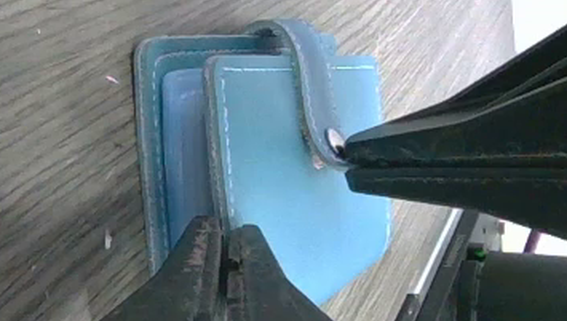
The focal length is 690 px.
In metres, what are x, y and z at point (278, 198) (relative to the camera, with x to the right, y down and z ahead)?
(-0.001, 0.009, 0.164)

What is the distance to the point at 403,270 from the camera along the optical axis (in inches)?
12.63

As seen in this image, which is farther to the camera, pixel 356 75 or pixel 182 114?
pixel 356 75

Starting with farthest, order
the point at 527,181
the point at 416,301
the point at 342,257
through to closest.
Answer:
the point at 416,301, the point at 342,257, the point at 527,181

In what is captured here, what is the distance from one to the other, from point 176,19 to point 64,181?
5.2 centimetres

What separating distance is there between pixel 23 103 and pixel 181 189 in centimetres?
4.2

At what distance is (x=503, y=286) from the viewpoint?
1.217 ft

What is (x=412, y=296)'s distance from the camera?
0.331 metres

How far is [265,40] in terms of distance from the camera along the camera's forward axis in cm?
18.3

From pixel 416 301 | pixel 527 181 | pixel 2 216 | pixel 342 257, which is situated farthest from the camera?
pixel 416 301

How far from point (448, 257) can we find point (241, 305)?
0.972ft

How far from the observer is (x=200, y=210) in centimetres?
15.1

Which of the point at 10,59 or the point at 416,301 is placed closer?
the point at 10,59

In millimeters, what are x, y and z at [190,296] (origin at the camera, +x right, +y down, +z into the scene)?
(-13, 20, 99)

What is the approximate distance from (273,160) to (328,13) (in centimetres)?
9.5

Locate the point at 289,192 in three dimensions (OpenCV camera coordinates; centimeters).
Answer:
(0.1, 0.8, 16.8)

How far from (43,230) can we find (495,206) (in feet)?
0.301

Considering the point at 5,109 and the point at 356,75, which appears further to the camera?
the point at 356,75

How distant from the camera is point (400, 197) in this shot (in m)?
0.167

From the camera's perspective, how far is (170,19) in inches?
6.27

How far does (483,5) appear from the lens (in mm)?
478

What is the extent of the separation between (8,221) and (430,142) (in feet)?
0.297

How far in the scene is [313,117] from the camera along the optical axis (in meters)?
0.174
